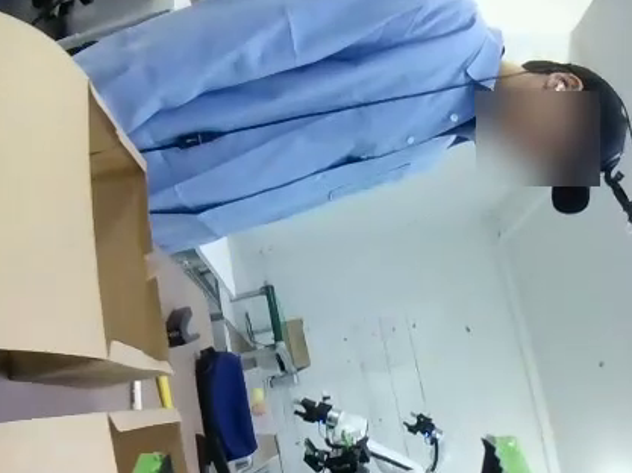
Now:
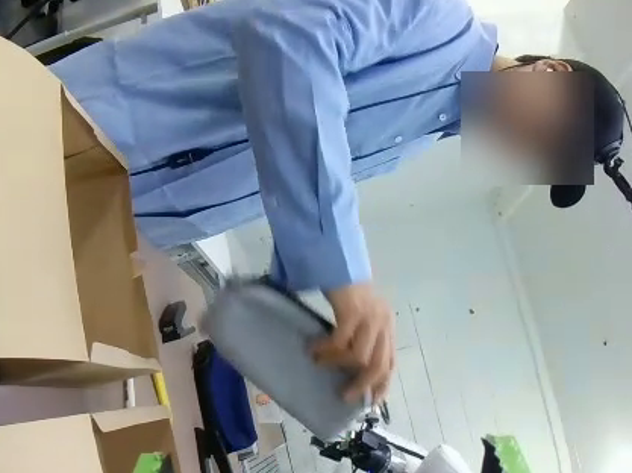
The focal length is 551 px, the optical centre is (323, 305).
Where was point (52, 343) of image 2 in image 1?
[72, 339]
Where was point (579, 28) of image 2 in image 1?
[587, 51]
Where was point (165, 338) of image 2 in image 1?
[171, 343]
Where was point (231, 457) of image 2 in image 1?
[230, 464]
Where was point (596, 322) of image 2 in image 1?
[593, 344]
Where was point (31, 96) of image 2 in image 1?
[57, 89]
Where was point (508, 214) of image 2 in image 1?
[508, 234]
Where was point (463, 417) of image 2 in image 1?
[456, 435]
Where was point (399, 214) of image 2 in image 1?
[399, 231]
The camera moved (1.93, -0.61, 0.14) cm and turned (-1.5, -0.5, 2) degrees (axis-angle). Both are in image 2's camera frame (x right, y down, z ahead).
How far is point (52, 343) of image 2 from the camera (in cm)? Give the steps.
Match in image 1: (72, 339)
Lens distortion: too large to triangulate
Estimated depth ≈ 33.2 cm
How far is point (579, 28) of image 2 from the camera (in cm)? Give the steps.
Match in image 1: (587, 51)
Lens distortion: too large to triangulate
Estimated depth ≈ 218.6 cm
